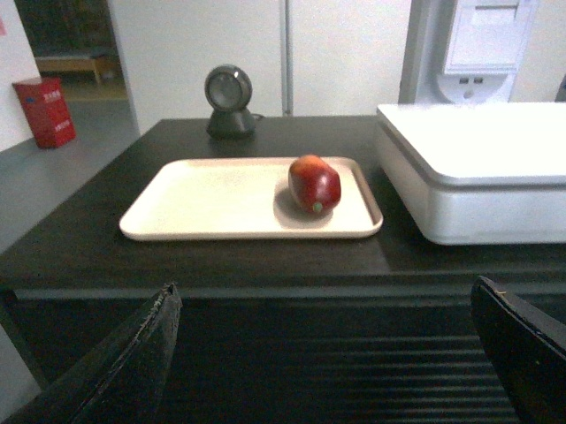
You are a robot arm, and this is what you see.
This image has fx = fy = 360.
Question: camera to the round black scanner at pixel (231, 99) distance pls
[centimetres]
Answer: The depth is 69.5 cm.

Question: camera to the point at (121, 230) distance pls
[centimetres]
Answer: The depth is 41.8 cm.

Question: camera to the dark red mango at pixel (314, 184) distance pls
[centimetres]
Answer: The depth is 40.2 cm.

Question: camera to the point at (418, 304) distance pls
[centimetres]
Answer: The depth is 35.2 cm.

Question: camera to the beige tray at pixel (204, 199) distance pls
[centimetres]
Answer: The depth is 47.8 cm.

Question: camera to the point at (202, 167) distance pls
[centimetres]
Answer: The depth is 57.4 cm.

